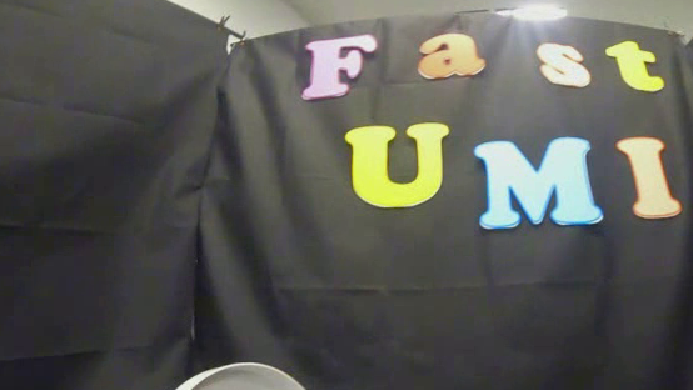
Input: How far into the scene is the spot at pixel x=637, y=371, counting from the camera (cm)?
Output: 77.1
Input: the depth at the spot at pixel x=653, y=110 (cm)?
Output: 108.6
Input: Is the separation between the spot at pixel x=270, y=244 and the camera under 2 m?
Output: Yes.
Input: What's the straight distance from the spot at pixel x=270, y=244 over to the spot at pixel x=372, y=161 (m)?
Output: 0.432
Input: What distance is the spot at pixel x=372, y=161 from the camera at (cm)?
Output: 130.1
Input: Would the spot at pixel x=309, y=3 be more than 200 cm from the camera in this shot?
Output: Yes.
